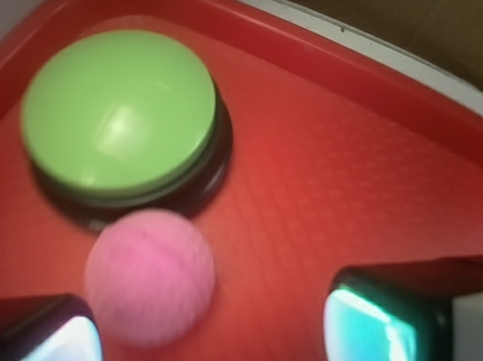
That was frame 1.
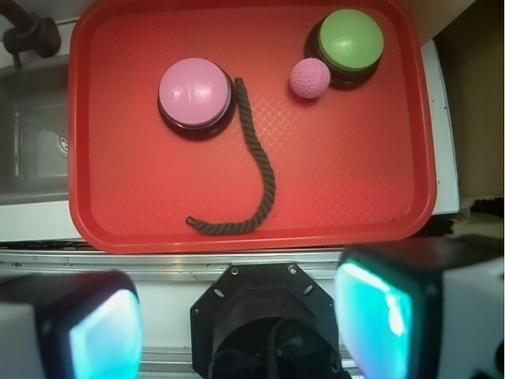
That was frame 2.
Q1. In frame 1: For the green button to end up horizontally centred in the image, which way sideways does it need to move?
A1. right

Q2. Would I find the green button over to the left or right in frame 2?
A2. right

